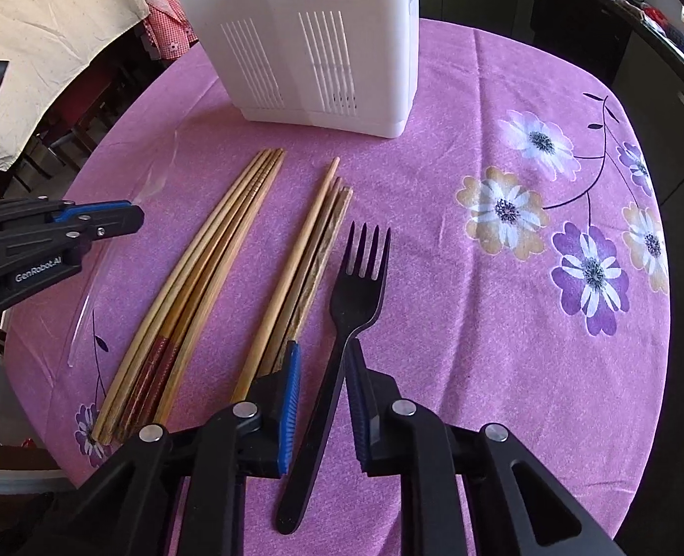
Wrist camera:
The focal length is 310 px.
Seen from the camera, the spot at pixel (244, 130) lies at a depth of 8.6 inches.
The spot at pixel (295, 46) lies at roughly 5.4 inches from the camera.
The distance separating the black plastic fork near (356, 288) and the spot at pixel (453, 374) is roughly 2.6 inches.
